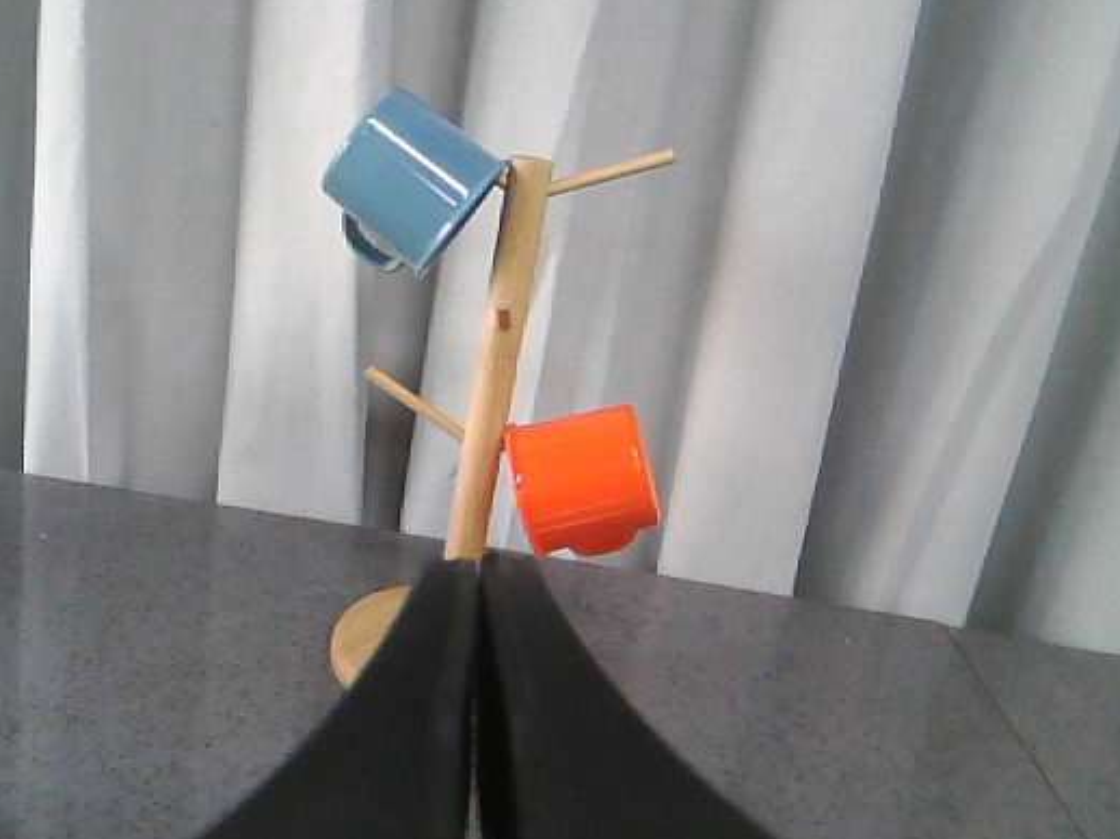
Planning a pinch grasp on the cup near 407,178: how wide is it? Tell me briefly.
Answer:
69 mm wide.
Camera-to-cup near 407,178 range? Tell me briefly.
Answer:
Roughly 500 mm from the viewpoint.
